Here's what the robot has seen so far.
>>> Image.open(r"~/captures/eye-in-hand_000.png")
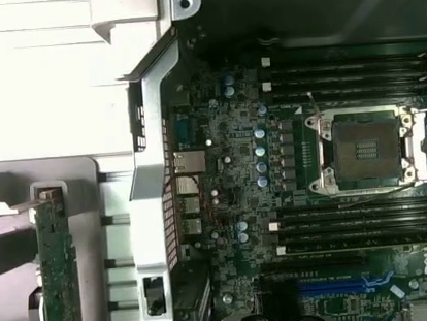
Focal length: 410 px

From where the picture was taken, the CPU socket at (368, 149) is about 34.0 centimeters away.
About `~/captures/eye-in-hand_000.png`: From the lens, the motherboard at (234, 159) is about 35.0 centimeters away.
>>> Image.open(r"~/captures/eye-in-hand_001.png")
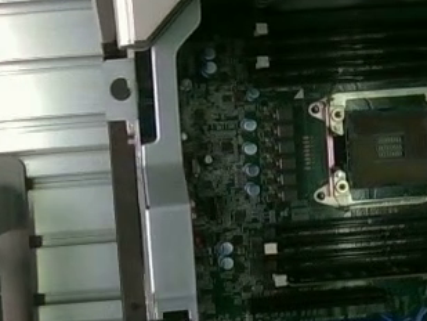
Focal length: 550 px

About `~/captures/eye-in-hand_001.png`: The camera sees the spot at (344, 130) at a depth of 36.7 centimeters.
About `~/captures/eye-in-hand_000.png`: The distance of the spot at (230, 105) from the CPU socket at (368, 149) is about 12.4 centimeters.
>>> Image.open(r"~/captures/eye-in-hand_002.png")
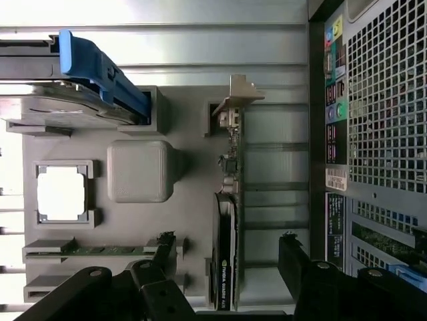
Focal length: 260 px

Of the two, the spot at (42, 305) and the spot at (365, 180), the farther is the spot at (365, 180).
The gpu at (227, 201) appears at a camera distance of 19.0 centimeters.
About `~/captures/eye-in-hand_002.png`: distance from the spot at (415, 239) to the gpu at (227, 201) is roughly 11.2 centimeters
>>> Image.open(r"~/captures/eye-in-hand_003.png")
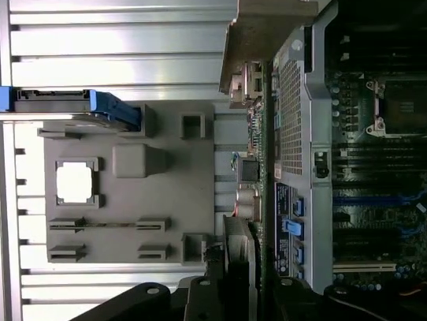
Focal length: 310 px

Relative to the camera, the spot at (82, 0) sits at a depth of 40.8 centimeters.
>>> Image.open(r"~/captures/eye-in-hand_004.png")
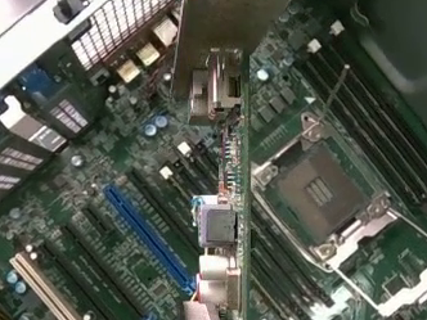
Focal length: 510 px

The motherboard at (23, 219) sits 35.5 centimeters from the camera.
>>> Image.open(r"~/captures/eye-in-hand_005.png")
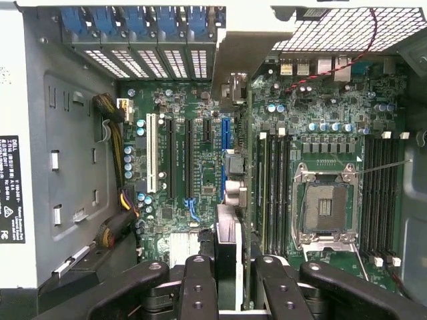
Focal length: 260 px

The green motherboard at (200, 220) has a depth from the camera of 30.1 centimeters.
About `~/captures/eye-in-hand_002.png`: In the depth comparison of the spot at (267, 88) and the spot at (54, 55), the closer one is the spot at (54, 55).
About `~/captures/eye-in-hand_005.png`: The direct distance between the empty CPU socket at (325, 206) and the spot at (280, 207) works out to 5.3 centimeters.
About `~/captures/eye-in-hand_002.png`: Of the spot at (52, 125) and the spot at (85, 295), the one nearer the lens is the spot at (85, 295).
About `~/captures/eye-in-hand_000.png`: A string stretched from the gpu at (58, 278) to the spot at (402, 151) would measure 30.0 centimeters.
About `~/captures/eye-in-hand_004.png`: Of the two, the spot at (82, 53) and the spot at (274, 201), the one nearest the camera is the spot at (82, 53).
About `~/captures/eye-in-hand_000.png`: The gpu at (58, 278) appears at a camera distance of 32.4 centimeters.
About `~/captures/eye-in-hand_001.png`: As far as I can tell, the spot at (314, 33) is 36.3 centimeters from the camera.
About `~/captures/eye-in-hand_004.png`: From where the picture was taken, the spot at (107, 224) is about 35.3 centimeters away.
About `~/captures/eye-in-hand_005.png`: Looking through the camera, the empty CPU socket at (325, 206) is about 30.2 centimeters away.
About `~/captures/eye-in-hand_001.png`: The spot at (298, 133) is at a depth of 36.4 centimeters.
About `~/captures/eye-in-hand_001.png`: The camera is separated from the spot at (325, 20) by 36.5 centimeters.
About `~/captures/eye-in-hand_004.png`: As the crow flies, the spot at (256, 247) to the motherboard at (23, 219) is 17.0 centimeters.
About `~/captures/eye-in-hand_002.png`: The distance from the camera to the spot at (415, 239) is 14.2 centimeters.
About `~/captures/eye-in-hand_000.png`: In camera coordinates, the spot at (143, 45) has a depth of 20.8 centimeters.
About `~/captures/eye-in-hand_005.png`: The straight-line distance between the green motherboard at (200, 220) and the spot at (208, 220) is 0.9 centimeters.
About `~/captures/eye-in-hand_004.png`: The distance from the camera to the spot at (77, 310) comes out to 35.1 centimeters.
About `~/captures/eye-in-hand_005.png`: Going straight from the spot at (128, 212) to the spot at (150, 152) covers 7.0 centimeters.
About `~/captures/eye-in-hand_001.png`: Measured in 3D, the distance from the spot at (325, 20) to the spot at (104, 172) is 17.4 centimeters.
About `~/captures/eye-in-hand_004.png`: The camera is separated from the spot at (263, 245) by 36.7 centimeters.
